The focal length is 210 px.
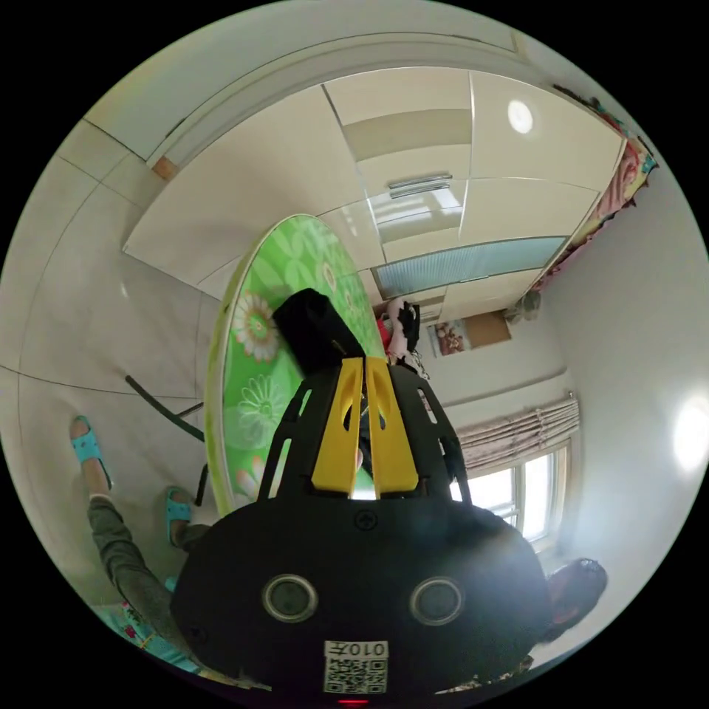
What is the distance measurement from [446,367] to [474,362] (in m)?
0.354

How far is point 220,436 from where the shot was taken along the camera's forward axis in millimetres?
102

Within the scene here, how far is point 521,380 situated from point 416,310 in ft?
5.742

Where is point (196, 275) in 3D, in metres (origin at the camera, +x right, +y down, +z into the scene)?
(-0.676, -0.367, 0.679)

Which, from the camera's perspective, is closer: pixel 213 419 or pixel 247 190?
pixel 213 419

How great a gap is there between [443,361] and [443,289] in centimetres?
118.5

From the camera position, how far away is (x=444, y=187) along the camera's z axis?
1.740 feet

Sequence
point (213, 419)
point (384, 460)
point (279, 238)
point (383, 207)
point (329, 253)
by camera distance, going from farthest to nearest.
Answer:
point (383, 207)
point (329, 253)
point (279, 238)
point (213, 419)
point (384, 460)

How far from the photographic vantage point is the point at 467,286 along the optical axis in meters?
1.361

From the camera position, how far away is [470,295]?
4.992 ft

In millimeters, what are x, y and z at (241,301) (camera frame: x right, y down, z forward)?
(-84, -44, 136)

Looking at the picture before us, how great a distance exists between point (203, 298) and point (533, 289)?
260.2 centimetres

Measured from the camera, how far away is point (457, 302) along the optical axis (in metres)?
1.661

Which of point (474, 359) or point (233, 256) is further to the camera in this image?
point (474, 359)

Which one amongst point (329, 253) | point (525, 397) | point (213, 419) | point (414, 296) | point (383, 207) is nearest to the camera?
point (213, 419)

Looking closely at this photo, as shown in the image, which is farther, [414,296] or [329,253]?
[414,296]

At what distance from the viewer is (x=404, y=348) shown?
1378mm

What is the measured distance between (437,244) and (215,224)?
933 mm

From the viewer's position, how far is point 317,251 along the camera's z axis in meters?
0.323

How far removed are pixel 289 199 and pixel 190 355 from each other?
752 millimetres

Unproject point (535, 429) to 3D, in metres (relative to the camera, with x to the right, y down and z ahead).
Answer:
(1.978, 0.748, 1.716)

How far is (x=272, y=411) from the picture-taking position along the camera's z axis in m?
0.148

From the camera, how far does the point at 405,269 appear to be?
105.5 centimetres
